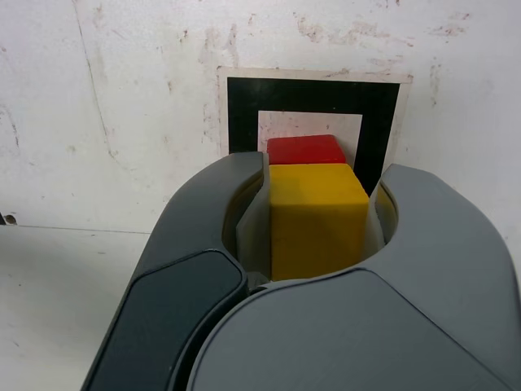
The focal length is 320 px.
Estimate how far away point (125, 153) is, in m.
0.201
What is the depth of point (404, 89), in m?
0.172
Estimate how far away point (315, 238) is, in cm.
11.6
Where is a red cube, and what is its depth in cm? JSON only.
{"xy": [306, 149], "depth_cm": 16.7}
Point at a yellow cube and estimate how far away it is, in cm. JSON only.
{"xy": [315, 219], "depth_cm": 11.4}
